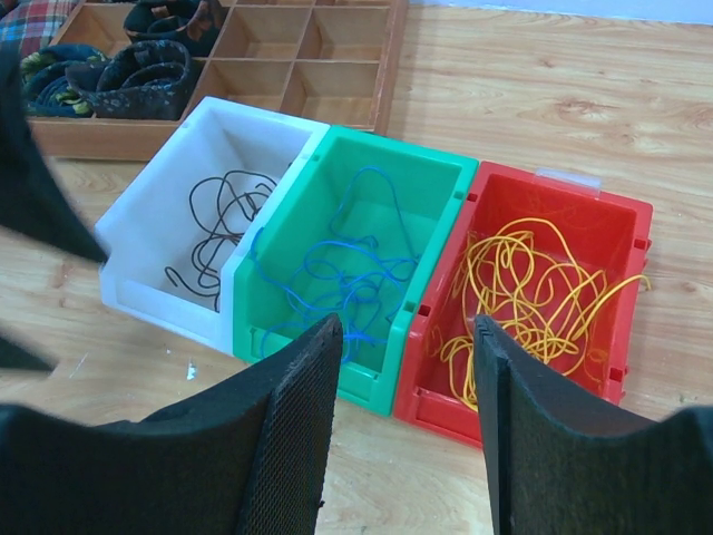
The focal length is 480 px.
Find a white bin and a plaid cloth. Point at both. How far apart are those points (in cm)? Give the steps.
White bin: at (233, 136), depth ~ 41.4 cm
Plaid cloth: at (27, 28), depth ~ 51.5 cm
Difference across the image ~ 30.2 cm
Depth difference = 51.5 - 41.4 = 10.1 cm
Distance = sqrt(difference across the image**2 + depth difference**2) = sqrt(30.2**2 + 10.1**2) = 31.8 cm
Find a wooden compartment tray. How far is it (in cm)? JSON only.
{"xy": [302, 60], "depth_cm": 45.5}
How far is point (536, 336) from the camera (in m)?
0.341
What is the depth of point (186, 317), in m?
0.340
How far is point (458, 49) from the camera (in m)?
0.527
